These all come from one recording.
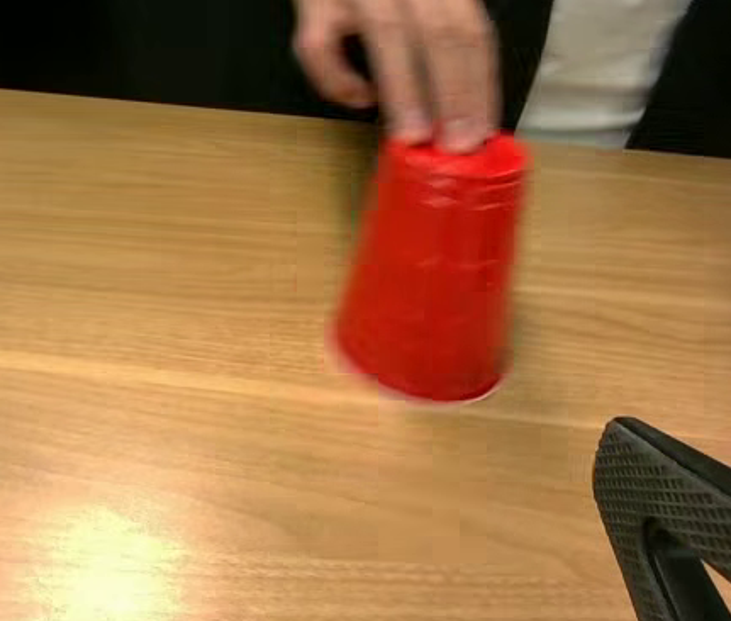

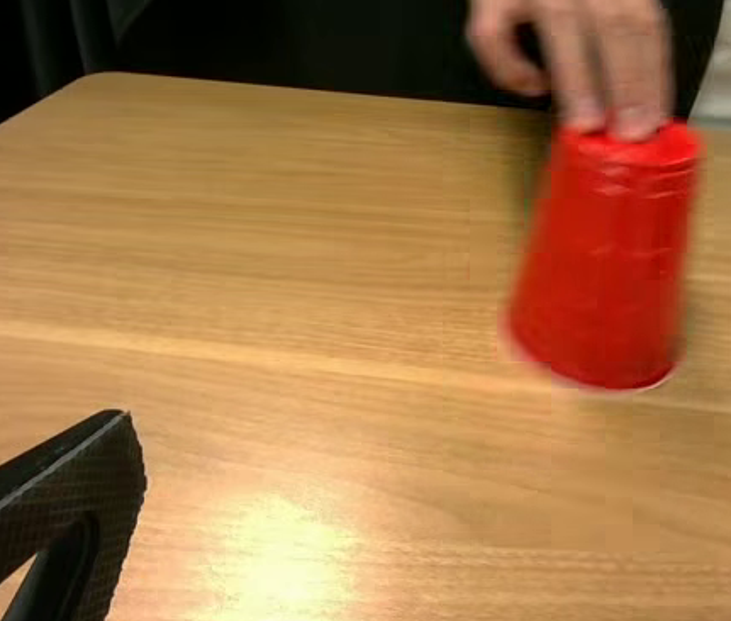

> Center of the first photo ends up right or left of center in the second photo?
right
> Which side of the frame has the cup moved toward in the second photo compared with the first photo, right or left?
right
